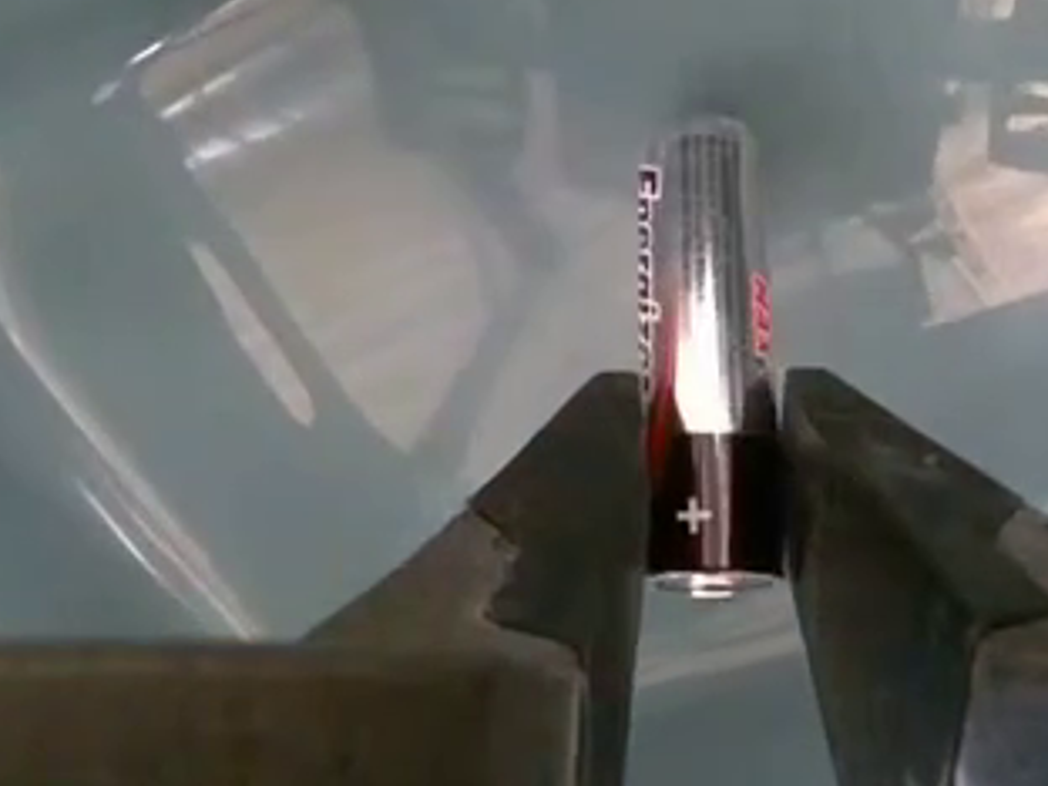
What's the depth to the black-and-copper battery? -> 9.4 centimeters
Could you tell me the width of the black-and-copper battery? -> 1.1 centimeters
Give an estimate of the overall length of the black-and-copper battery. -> 4.5 centimeters
